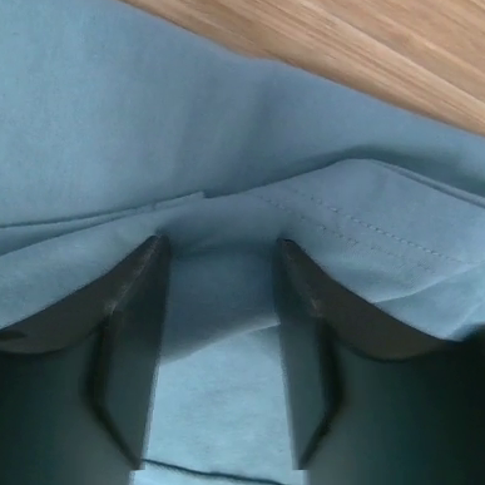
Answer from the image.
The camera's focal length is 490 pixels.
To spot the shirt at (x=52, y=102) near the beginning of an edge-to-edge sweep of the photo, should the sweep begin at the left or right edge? Left.
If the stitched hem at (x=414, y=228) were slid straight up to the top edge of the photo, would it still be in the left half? No.
